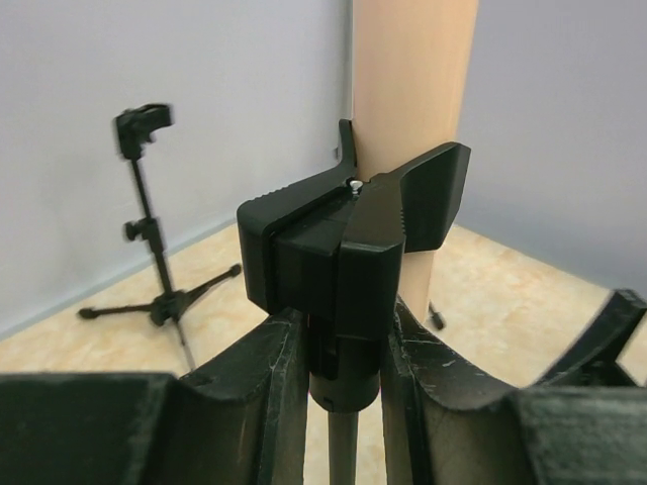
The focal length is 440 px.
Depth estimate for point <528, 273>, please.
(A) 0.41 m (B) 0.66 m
B
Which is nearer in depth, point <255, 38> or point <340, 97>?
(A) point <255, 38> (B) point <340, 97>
A
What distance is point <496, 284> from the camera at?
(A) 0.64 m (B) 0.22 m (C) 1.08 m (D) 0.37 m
A
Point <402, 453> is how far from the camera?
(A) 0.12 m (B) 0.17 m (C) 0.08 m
C
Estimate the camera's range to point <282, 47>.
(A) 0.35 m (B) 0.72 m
B
